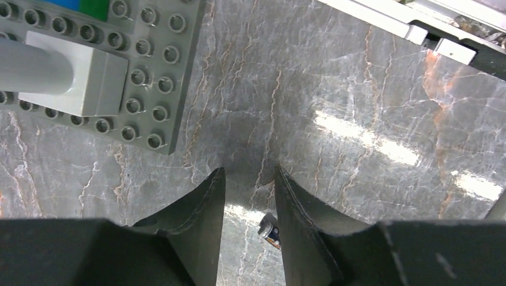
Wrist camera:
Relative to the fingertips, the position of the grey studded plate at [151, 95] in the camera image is higher.
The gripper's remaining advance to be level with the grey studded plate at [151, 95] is 1.2 inches.
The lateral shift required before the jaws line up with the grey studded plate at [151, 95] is 2.1 inches left.
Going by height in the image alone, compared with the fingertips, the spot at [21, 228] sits lower.
